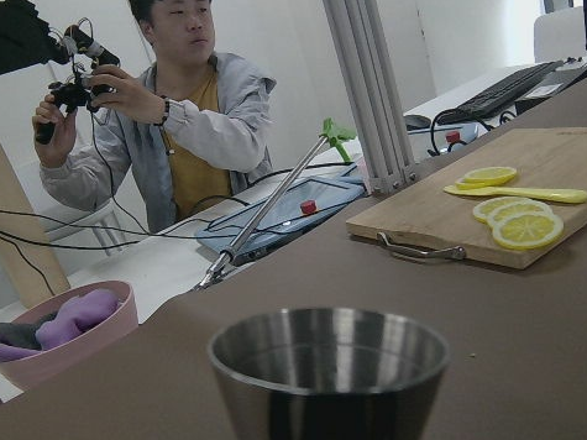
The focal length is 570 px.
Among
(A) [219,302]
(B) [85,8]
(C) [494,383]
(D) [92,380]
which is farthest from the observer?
(B) [85,8]

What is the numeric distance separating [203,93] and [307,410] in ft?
4.62

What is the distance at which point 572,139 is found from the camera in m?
0.72

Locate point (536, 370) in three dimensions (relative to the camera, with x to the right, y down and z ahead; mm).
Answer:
(158, 97, 374)

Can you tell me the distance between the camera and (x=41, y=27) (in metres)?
1.08

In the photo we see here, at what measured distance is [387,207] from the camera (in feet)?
2.26

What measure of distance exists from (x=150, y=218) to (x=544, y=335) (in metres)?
1.30

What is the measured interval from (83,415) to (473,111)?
47.59 inches

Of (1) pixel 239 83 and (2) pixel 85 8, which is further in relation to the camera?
(2) pixel 85 8

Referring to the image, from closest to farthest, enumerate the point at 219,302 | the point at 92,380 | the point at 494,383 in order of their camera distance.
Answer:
the point at 494,383 → the point at 92,380 → the point at 219,302

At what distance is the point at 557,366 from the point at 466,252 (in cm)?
17.9

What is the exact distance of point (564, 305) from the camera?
0.43 meters

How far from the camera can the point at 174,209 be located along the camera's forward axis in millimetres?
1544

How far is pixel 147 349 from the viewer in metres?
0.56

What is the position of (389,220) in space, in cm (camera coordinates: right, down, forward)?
(10.8, 0.1, 64.7)

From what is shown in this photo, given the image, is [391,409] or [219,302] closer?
[391,409]

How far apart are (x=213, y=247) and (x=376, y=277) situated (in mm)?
534

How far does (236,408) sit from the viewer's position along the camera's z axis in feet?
0.55

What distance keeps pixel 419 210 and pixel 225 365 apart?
492mm

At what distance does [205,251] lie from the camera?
3.639ft

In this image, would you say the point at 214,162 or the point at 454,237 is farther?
the point at 214,162

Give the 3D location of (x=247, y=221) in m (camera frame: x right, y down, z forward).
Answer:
(-0.088, 0.004, 1.104)

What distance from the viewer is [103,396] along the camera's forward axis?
50.2cm
